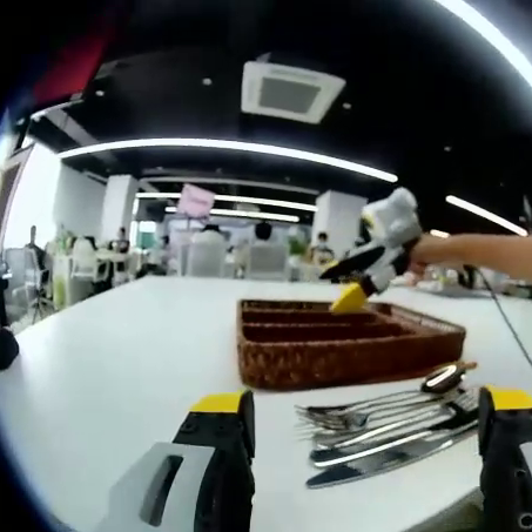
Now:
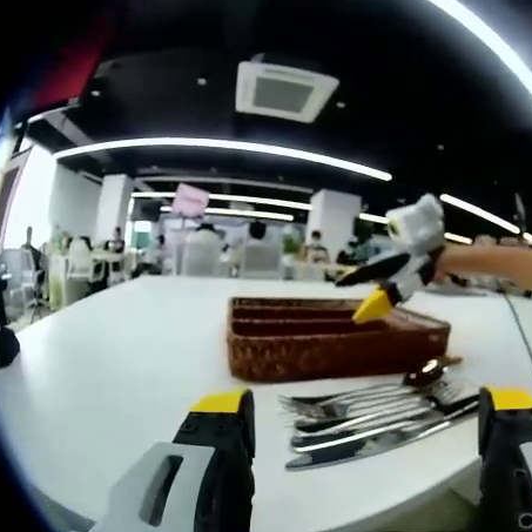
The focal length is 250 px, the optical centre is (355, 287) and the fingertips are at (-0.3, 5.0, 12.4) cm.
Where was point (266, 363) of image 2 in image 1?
[278, 370]
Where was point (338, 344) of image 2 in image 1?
[355, 350]
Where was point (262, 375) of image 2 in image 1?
[275, 383]
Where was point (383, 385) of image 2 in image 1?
[402, 393]
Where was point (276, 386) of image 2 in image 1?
[290, 395]
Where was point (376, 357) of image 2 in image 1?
[393, 364]
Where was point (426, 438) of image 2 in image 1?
[448, 449]
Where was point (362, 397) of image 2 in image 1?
[380, 406]
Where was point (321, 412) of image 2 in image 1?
[339, 423]
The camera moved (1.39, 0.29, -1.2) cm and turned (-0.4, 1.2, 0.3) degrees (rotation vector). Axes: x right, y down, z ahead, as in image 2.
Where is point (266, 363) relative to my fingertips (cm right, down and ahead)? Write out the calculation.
In image 1: (278, 370)
Lens distortion: small
Corrected for the turn = (278, 370) rotated by (0.4, -1.2, -0.3) degrees = (273, 369)
Parallax in x = 273 - 266 = 7 px, too small to triangulate
Depth ≈ 25.5 cm
Right of the camera ≈ -9.9 cm
Down from the camera ≈ 8.4 cm
From the fingertips = (right, down, depth) - fingertips = (-9.9, 8.4, 25.5) - (-0.3, 5.0, 12.4) = (-9.6, 3.4, 13.1) cm
Between the fingers? no
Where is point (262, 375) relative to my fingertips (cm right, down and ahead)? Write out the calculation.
In image 1: (275, 383)
Lens distortion: too large to triangulate
Depth ≈ 25.3 cm
Right of the camera ≈ -10.4 cm
Down from the camera ≈ 9.8 cm
From the fingertips = (right, down, depth) - fingertips = (-10.4, 9.8, 25.3) - (-0.3, 5.0, 12.4) = (-10.1, 4.8, 12.9) cm
Between the fingers? no
